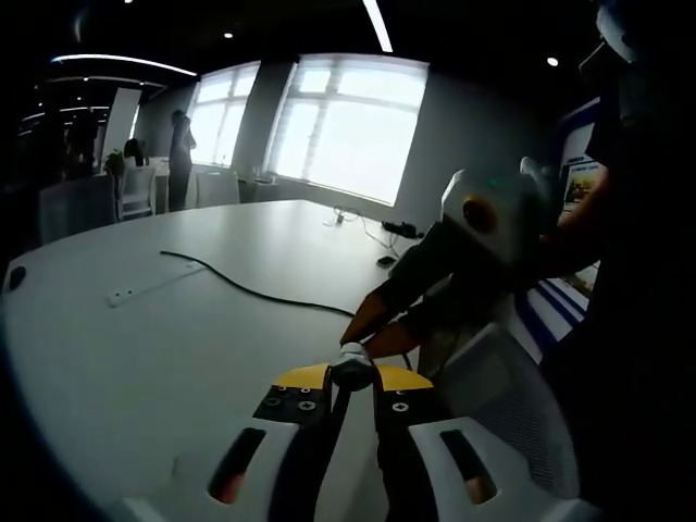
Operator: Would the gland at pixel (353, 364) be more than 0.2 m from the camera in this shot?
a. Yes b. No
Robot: b. No
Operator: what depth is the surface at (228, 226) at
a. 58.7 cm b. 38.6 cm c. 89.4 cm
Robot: c. 89.4 cm
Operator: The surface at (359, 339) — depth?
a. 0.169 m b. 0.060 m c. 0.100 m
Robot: a. 0.169 m
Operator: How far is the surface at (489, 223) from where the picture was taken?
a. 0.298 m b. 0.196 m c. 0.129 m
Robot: c. 0.129 m
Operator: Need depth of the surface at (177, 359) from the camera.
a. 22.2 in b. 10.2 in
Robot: b. 10.2 in
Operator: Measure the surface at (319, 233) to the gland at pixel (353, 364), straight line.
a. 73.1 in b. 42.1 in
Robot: b. 42.1 in
